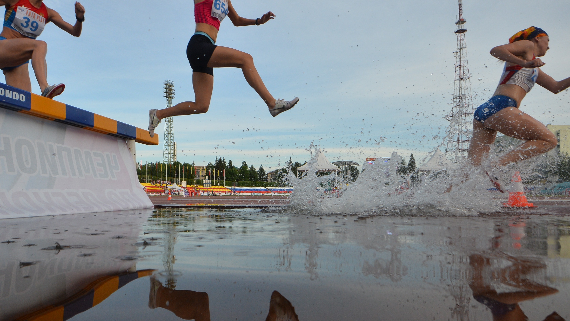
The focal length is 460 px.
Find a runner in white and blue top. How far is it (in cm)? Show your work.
Pixel: (513, 96)
Edges: (491, 164), (547, 36)
Span in the image = √((547 - 491)² + (164 - 36)²) = 140 px
True span ≈ 122.5 cm
Depth = focal length · true span / span in the image = 460 · 122.5 / 140 = 402.5 cm
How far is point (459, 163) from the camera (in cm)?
430.1
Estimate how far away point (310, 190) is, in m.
4.48
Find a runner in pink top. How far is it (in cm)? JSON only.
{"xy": [208, 34], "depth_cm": 357.0}
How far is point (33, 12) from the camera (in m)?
3.91
